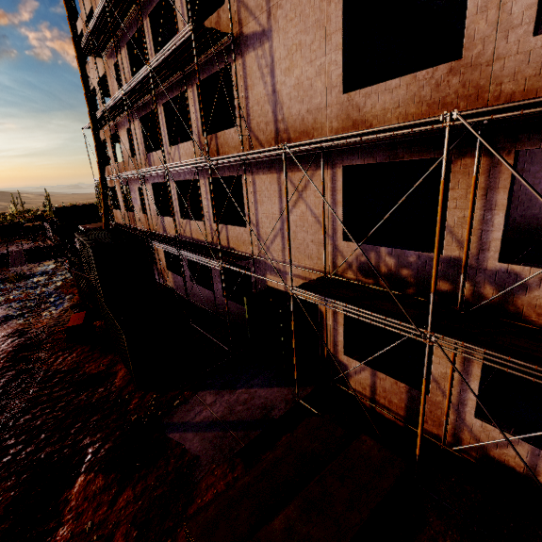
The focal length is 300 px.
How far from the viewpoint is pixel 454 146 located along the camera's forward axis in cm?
632

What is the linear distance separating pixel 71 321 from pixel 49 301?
945 cm

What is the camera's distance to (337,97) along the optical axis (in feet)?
26.8

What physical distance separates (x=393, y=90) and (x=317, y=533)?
9417 mm

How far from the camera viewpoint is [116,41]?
1922 cm

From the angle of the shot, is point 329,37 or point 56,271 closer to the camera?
point 329,37

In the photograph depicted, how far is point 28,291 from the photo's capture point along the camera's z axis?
25389 millimetres

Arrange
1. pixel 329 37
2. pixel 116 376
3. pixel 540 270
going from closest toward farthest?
pixel 540 270, pixel 329 37, pixel 116 376

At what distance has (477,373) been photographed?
7094mm

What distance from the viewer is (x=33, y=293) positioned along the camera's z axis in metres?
24.6

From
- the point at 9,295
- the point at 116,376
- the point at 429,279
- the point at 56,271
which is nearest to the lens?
the point at 429,279

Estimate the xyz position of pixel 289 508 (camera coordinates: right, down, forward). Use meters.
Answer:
(0.39, 4.76, 6.07)

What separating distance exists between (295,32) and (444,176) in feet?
22.4

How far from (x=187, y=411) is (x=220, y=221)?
9225 millimetres

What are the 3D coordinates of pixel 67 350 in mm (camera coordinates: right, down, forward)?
(-10237, 3982, 15418)

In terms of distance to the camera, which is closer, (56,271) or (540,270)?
(540,270)

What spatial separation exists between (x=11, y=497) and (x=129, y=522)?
3.55 meters

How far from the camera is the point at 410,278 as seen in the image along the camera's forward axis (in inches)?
308

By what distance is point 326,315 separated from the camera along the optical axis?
1022cm

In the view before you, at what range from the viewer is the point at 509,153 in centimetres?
565

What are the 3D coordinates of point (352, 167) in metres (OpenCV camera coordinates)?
(2.58, -3.28, 9.47)

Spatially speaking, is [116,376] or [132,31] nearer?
[116,376]

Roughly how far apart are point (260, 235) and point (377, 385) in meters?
6.98
